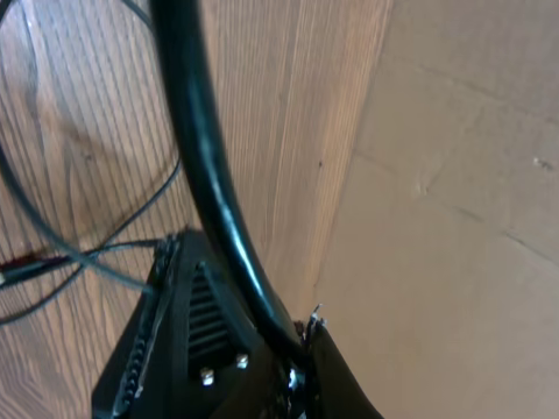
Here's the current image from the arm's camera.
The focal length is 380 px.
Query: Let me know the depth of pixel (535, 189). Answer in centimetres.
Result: 40.5cm
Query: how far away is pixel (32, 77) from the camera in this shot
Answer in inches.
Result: 8.8in
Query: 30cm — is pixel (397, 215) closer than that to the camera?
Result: no
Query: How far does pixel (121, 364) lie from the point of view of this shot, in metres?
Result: 0.156m
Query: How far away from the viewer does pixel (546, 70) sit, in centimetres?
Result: 35.7cm
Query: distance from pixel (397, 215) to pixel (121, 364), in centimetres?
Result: 46.6cm
